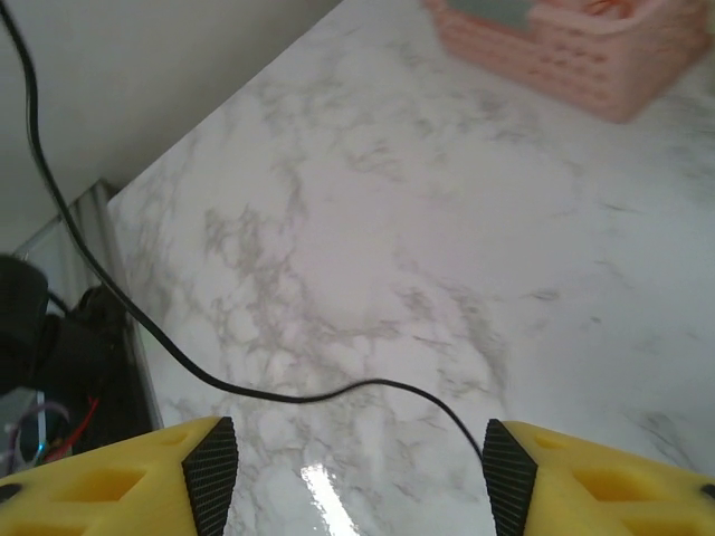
> Determine whether the basket @ (601, 64) is positioned to the right of the gripper in the frame. (Y/N)
Y
> Tell me whether the hand should shift up or down, as the wrist camera sees it, to point at the basket @ (601, 64).
up
> How far forward is the basket @ (601, 64), measured from the fingertips along where the gripper points in m?
~0.223 m
